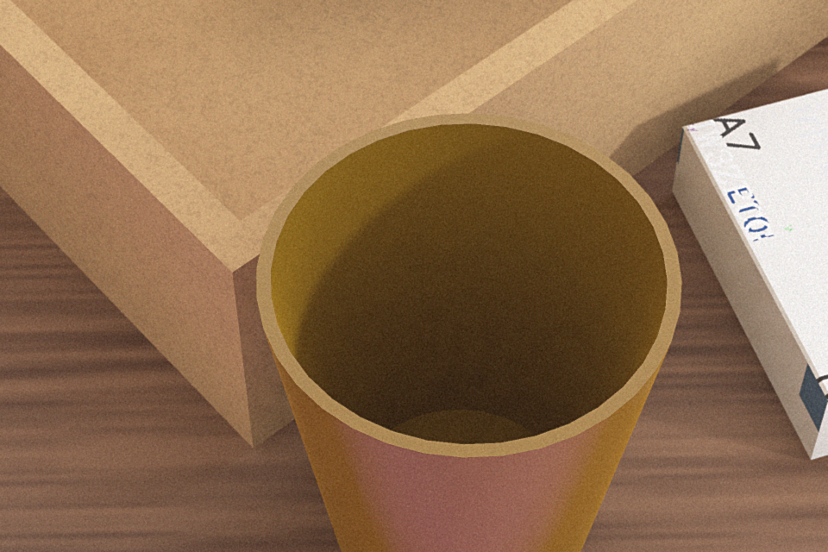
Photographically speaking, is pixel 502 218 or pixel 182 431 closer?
pixel 502 218

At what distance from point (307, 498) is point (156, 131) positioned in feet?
0.410

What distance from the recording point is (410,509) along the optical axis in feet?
1.432

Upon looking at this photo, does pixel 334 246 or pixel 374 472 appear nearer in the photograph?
pixel 374 472

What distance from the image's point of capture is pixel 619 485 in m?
0.519

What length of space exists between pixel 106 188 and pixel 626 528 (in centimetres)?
15.2

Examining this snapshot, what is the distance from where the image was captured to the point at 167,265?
1.635 ft

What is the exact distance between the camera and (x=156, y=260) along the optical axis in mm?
503

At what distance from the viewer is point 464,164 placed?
1.532 feet

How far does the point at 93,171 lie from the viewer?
0.503m

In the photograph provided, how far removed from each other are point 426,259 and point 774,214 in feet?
0.332

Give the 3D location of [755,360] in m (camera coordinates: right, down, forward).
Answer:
(0.089, 0.022, 0.541)

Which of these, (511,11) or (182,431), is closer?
(182,431)

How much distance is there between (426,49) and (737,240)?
0.119 meters

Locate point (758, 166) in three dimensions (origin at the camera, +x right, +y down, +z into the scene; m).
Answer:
(0.090, -0.029, 0.543)

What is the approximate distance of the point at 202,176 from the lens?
0.574 meters

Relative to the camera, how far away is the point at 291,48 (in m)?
0.602
